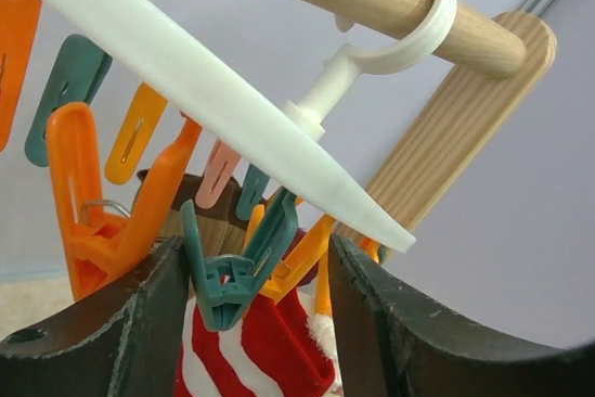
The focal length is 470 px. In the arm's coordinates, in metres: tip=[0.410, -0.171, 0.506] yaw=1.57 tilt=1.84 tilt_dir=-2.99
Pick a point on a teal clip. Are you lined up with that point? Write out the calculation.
Teal clip: at (229, 277)
Spot straight below the gripper: (257, 246)
Error right in the picture ≈ -0.005 m
Error up in the picture ≈ -0.007 m
Picture right, in the arm's axes = (cos(yaw), sin(yaw)) = (cos(1.57), sin(1.57)) = (0.001, 1.000)
Picture up, in the arm's axes = (-sin(yaw), cos(yaw)) = (-1.000, 0.001)
Move = error right × picture right + error up × picture up = -0.005 × (0.001, 1.000) + (-0.007) × (-1.000, 0.001) = (0.007, -0.005) m
Target = tip + move = (0.410, -0.171) + (0.007, -0.005) = (0.417, -0.176) m
Distance to move = √(0.007² + (-0.005)²) = 0.009 m
Lined up (within 0.02 m)? 0.009 < 0.02, so yes
